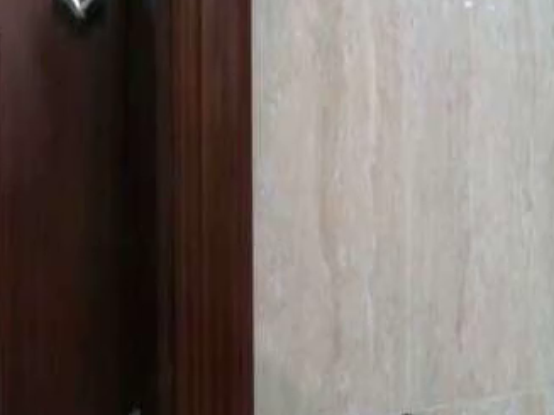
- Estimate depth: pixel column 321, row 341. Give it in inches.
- around 19.7 inches
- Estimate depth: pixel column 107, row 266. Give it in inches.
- around 20.1 inches
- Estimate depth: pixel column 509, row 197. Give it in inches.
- around 24.3 inches
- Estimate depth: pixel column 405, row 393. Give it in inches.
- around 21.4 inches
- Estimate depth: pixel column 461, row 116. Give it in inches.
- around 23.2 inches
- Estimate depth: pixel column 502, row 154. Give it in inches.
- around 24.2 inches
